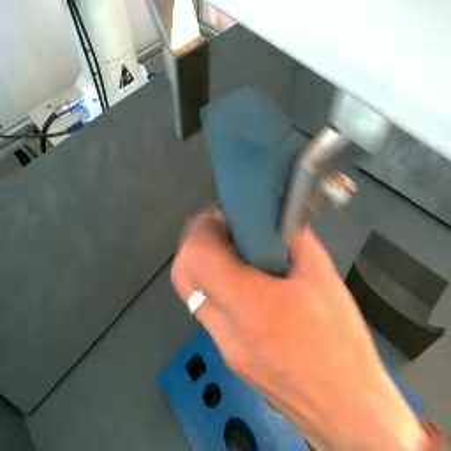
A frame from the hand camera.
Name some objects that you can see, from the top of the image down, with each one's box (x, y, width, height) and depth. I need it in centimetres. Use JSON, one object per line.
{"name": "dark gray curved block", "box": [347, 231, 100, 128], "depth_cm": 44.1}
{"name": "blue board with holes", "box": [159, 331, 266, 120], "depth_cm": 34.5}

